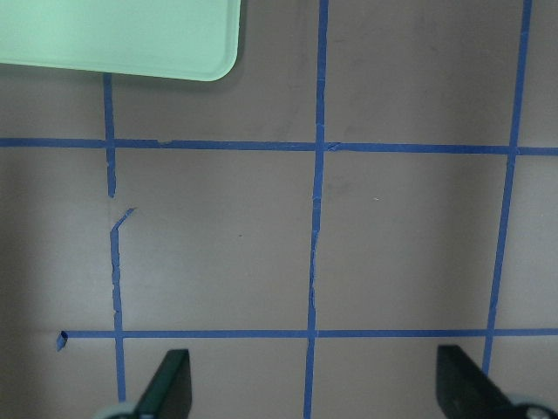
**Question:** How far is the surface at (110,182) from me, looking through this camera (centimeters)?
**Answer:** 47.7

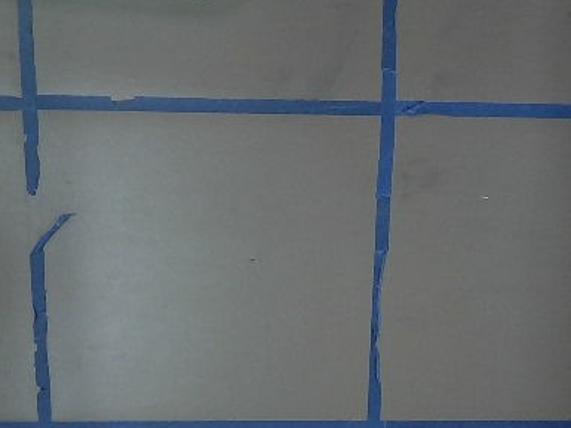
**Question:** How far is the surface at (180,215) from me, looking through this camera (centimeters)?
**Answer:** 49.0

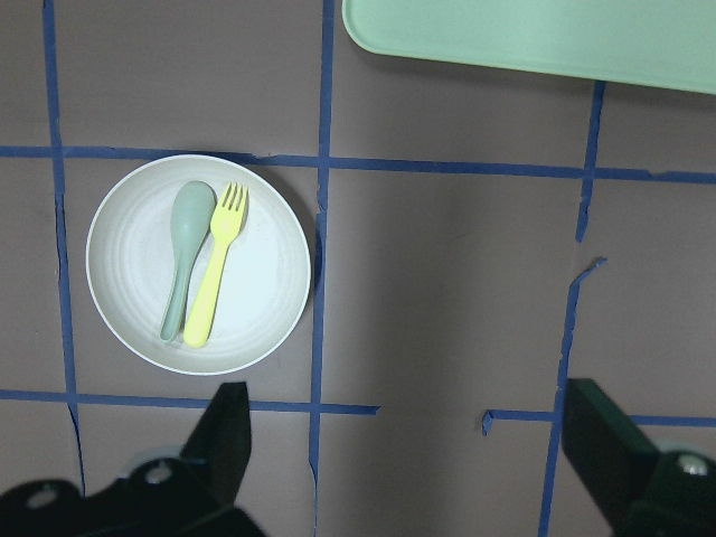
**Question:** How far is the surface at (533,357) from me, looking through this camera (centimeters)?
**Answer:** 50.4

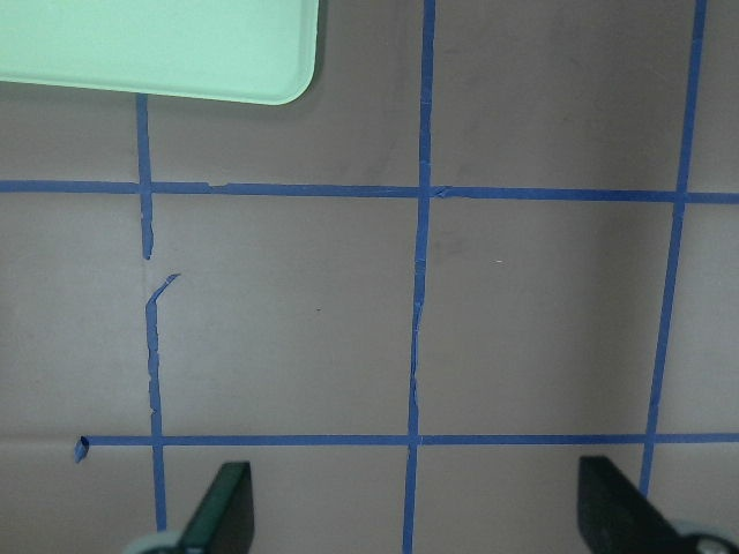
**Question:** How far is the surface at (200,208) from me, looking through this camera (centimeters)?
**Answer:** 47.3

